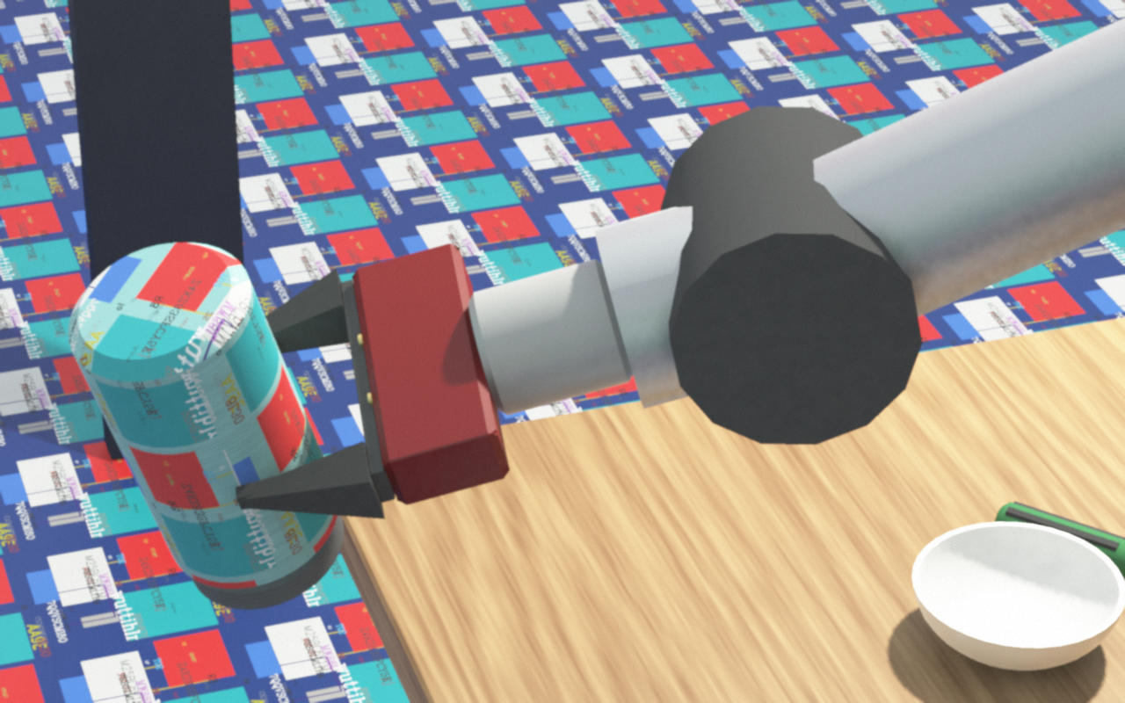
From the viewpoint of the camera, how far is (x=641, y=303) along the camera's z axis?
1.17m

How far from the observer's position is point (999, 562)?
1.49 metres

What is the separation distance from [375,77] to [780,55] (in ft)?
1.61

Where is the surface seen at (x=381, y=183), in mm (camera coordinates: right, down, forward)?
(-202, -188, 3342)

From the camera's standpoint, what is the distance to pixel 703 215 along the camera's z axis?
1.18m

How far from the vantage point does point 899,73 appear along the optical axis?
11.778ft

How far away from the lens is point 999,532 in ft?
4.88

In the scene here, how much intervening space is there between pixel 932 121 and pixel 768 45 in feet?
8.25

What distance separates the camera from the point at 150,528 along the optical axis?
276.8cm

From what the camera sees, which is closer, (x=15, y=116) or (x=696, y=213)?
(x=696, y=213)

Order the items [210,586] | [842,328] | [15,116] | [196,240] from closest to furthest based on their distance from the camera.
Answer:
1. [842,328]
2. [210,586]
3. [196,240]
4. [15,116]

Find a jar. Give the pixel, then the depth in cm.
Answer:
(204,418), 115.8 cm

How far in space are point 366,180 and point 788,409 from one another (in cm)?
220.3

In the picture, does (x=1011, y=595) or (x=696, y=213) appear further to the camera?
(x=1011, y=595)

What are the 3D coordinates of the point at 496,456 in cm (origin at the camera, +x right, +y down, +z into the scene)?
(-2.6, 4.1, 117.0)

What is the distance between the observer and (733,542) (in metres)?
1.53

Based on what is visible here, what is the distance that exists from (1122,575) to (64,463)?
1560 mm

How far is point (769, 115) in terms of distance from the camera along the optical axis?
1.22m
